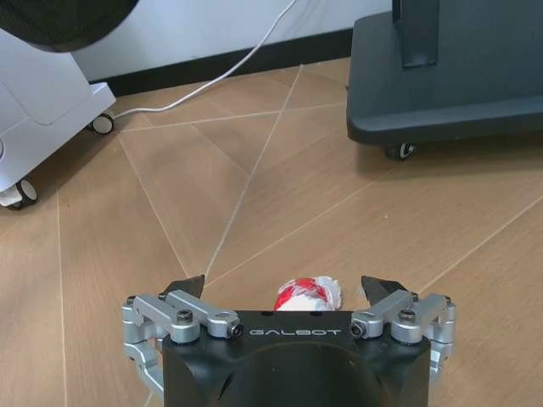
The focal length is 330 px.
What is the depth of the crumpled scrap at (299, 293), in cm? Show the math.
True span ~ 5.4 cm
Edges: (277, 293), (340, 293)
Span in the image = 340 - 277 = 63 px
Distance from the camera = focal length * true span / span in the image = 330 * 5.4 / 63 = 28.3 cm
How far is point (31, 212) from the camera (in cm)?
57.5
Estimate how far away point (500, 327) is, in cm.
24.7
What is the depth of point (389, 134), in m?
0.347
